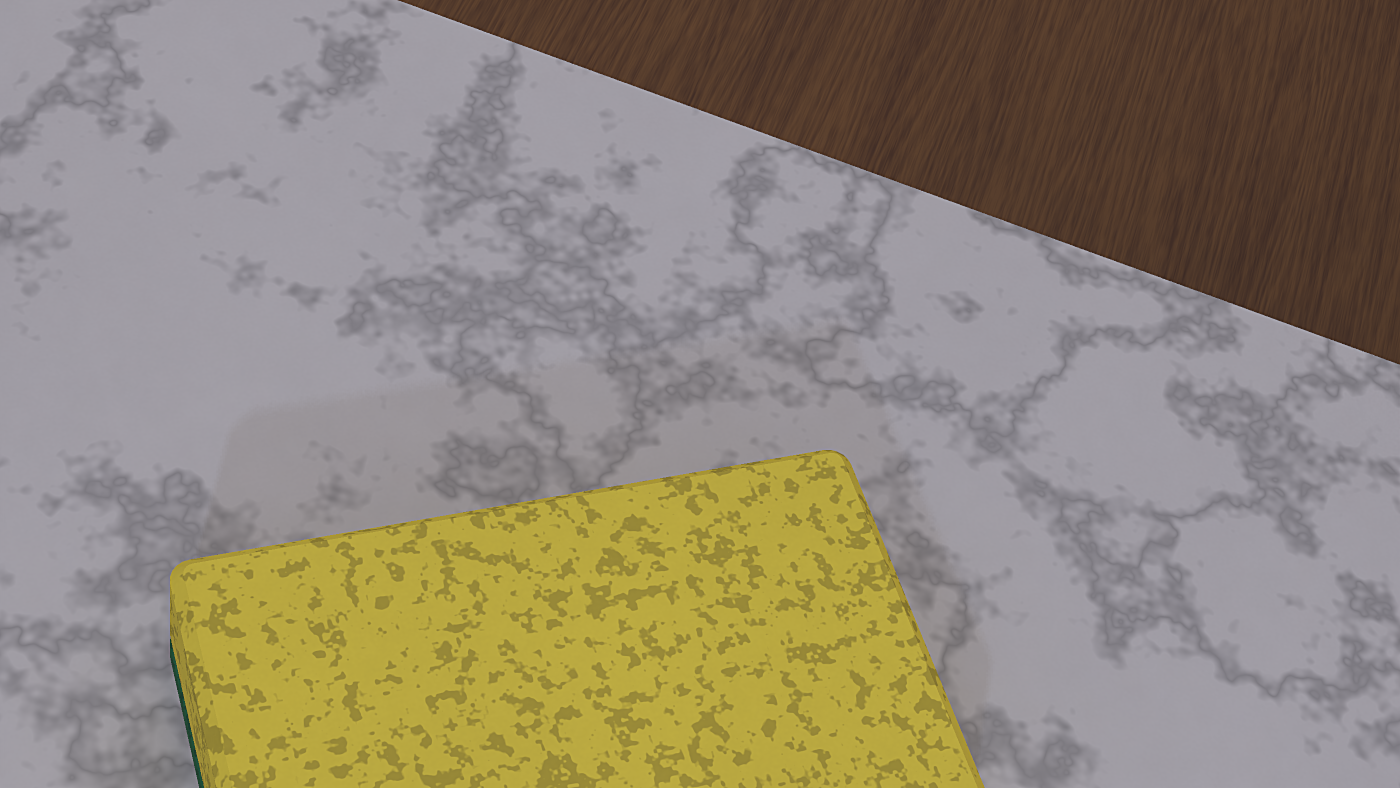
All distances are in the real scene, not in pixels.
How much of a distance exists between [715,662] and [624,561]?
2.2cm

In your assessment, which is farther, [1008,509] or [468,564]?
[1008,509]

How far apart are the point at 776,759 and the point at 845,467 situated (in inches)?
2.20

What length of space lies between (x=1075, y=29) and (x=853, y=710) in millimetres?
1289

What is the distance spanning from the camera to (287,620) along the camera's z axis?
1.197ft

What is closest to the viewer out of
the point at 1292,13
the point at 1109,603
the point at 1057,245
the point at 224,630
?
the point at 224,630

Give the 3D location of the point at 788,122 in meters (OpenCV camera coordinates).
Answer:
(0.055, -0.168, 1.515)

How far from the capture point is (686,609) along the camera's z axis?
378mm

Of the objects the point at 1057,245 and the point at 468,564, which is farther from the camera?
the point at 1057,245

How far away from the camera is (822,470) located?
398 mm

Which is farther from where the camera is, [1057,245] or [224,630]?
[1057,245]

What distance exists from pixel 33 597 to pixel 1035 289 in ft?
0.631

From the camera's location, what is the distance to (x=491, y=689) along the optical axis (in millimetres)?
364

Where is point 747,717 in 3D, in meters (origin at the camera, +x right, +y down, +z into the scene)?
(0.007, 0.049, 0.368)

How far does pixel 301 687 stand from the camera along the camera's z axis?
35.9cm

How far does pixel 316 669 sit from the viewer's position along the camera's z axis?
361 millimetres

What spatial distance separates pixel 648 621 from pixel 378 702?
4.4 cm

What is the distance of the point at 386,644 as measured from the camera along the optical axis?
365 mm

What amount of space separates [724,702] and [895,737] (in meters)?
0.027

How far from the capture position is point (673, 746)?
36.3cm

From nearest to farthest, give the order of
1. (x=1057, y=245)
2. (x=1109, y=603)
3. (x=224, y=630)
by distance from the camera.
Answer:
(x=224, y=630) < (x=1109, y=603) < (x=1057, y=245)

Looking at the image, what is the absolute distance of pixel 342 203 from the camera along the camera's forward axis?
1.465ft

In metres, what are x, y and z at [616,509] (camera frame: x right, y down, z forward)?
(-0.013, 0.018, 0.387)
